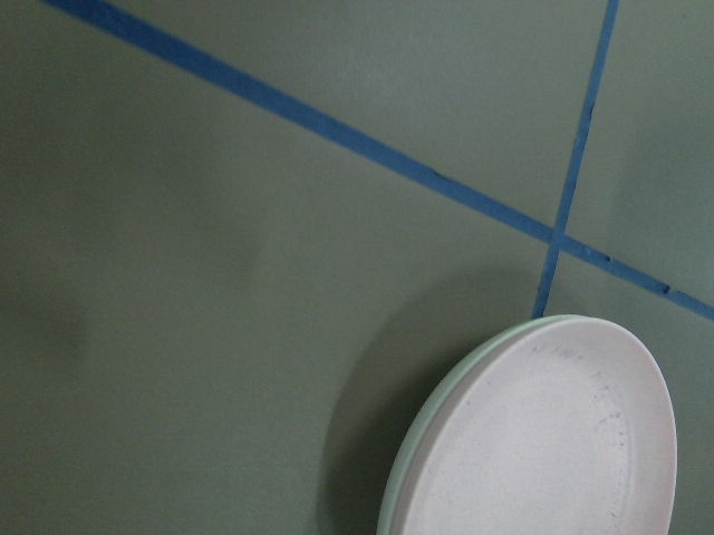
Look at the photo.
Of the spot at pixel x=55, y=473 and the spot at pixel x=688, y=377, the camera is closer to the spot at pixel x=55, y=473.
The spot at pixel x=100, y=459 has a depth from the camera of 198 millimetres.
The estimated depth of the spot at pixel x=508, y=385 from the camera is 271 millimetres.
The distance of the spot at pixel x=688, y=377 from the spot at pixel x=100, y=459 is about 396 millimetres.
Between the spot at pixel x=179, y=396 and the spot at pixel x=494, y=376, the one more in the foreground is the spot at pixel x=179, y=396.
